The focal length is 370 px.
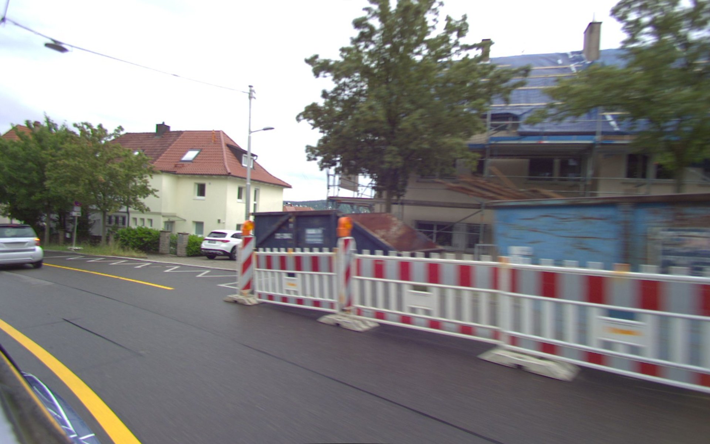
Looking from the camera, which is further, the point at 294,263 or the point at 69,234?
the point at 69,234

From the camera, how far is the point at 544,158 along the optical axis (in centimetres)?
1487

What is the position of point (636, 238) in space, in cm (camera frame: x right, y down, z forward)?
(271, 16, 349)

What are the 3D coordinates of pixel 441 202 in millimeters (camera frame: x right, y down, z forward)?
(3458, -651, 13879)

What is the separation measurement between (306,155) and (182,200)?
63.7 feet

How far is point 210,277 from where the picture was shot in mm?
10498

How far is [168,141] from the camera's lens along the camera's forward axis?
3129cm

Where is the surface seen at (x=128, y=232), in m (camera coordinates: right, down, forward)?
(-14.91, 0.74, 24.91)

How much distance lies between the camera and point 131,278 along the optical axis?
1060cm

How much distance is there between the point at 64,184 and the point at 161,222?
8189mm

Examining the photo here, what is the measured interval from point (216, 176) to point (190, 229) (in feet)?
14.6

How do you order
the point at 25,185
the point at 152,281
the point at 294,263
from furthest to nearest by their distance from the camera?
the point at 25,185, the point at 152,281, the point at 294,263

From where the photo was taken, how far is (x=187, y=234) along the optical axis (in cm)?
2685

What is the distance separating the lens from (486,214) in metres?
14.8

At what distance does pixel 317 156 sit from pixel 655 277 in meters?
9.39

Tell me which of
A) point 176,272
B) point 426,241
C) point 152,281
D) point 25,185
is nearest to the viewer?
point 426,241

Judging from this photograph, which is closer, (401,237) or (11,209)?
(401,237)

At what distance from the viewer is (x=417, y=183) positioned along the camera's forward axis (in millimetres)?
15701

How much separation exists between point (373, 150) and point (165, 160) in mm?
24157

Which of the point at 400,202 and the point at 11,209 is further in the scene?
the point at 11,209

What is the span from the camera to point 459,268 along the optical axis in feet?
14.3

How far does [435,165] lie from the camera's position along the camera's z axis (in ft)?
36.6

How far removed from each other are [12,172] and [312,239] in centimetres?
2343
